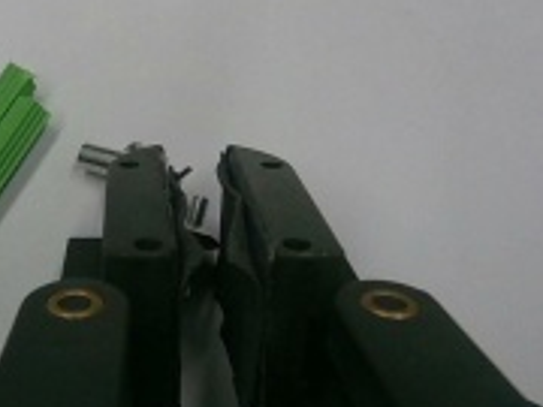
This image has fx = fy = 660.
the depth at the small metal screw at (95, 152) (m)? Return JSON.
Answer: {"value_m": 0.112}
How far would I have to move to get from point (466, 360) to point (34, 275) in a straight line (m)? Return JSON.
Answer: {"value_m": 0.069}
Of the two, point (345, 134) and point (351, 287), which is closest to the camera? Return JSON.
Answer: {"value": "point (351, 287)"}
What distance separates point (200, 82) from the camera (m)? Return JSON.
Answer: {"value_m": 0.126}
